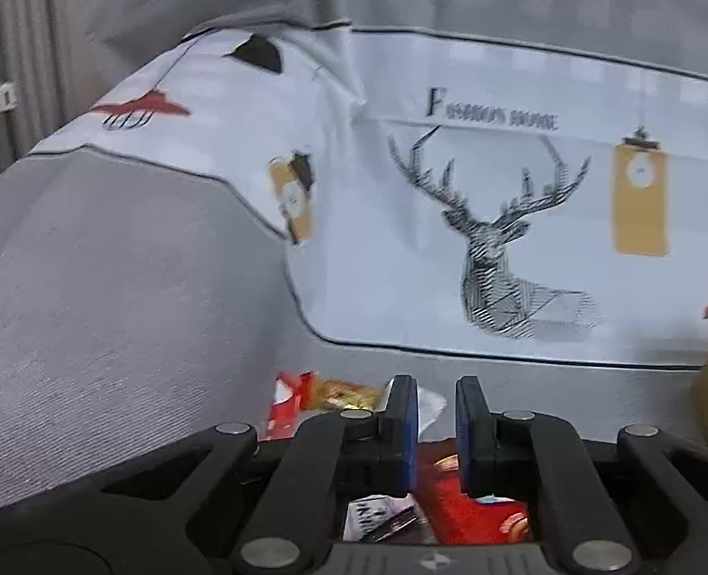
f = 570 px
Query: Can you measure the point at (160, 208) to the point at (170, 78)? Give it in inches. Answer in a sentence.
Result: The distance separating the point at (160, 208) and the point at (170, 78) is roughly 7.2 inches.
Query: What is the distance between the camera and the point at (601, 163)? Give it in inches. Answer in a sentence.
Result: The point at (601, 163) appears at a camera distance of 19.6 inches.
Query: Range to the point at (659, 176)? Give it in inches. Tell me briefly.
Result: The depth of the point at (659, 176) is 19.5 inches.
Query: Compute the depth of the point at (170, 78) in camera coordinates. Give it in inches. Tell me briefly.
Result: The depth of the point at (170, 78) is 16.1 inches.
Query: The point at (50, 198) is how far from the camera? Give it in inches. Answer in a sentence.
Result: In this image, the depth of the point at (50, 198) is roughly 10.0 inches.
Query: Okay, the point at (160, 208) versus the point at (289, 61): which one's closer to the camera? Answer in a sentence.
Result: Between the point at (160, 208) and the point at (289, 61), the one that comes first in depth is the point at (160, 208).
